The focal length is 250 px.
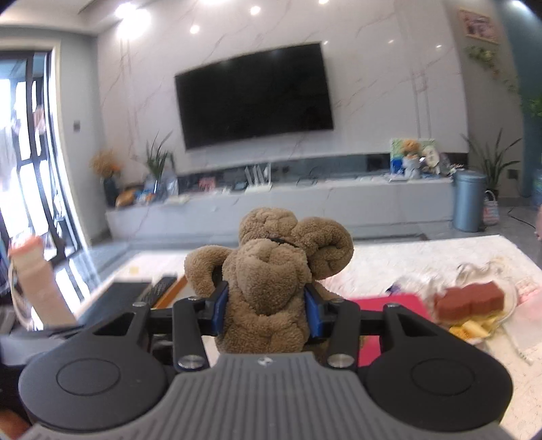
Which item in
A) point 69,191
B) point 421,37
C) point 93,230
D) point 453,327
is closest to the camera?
point 453,327

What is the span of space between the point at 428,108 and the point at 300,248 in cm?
198.7

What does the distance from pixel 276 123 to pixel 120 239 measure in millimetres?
1806

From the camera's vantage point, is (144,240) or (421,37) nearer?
(421,37)

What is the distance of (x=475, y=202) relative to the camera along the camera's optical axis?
121.6 cm

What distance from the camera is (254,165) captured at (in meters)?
1.901

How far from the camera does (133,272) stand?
24.69 inches

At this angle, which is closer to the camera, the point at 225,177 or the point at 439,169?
the point at 439,169

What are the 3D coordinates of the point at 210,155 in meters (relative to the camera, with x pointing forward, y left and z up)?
(1.951, 0.468, 0.593)

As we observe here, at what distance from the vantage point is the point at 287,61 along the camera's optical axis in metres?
1.465

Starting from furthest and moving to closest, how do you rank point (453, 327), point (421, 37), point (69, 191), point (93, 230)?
point (93, 230) → point (69, 191) → point (421, 37) → point (453, 327)

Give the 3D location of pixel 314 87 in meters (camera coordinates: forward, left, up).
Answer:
(1.511, -0.320, 0.961)

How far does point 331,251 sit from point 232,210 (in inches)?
68.08

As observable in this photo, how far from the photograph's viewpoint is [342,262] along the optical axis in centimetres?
13.9

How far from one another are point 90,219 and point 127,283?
2.068 meters

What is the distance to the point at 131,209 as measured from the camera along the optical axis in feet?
6.675

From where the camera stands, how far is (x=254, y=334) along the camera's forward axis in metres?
0.102

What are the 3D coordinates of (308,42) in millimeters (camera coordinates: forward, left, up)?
(1384, -278, 1287)

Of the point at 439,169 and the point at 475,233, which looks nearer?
the point at 475,233

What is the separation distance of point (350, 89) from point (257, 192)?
1.022 meters

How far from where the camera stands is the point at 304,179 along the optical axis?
187.6cm

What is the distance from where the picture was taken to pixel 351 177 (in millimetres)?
1759

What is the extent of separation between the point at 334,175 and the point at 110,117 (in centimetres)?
217.6
